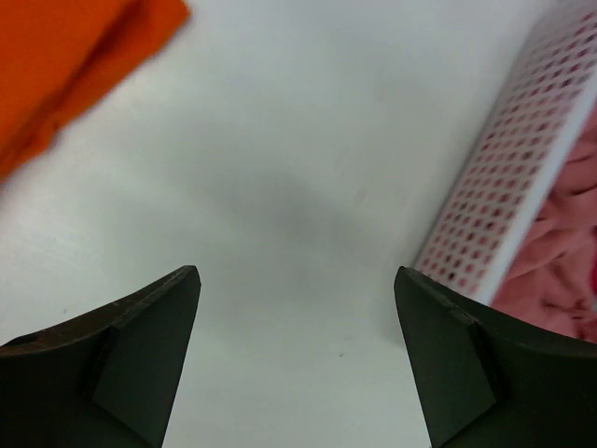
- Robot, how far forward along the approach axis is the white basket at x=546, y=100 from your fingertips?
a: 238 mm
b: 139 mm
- b
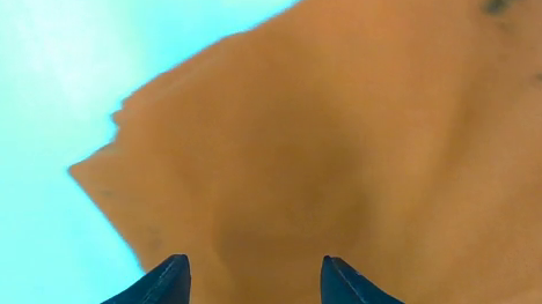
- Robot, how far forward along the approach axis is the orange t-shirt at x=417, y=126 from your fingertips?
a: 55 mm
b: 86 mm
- a
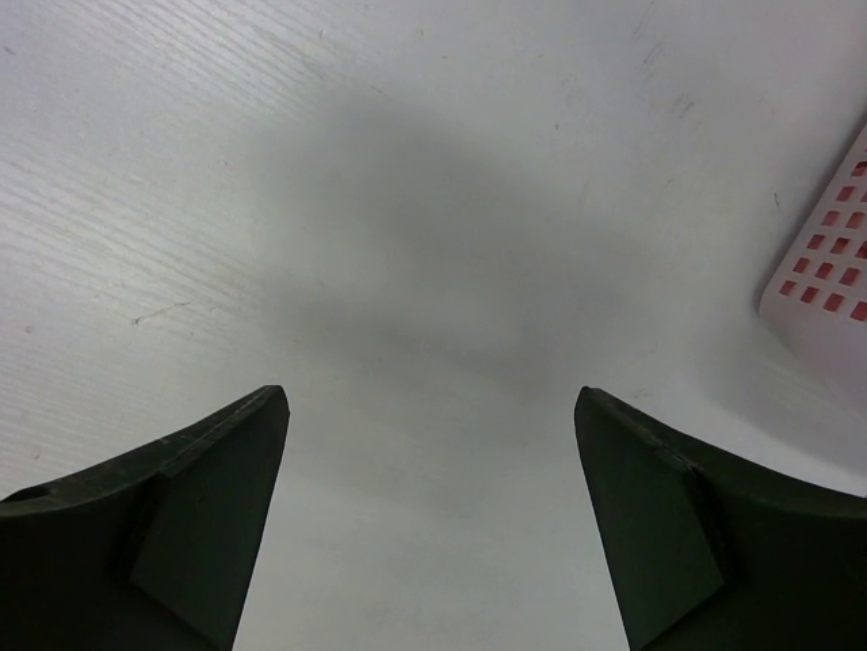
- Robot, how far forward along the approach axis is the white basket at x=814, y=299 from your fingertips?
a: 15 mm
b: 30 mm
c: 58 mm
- c
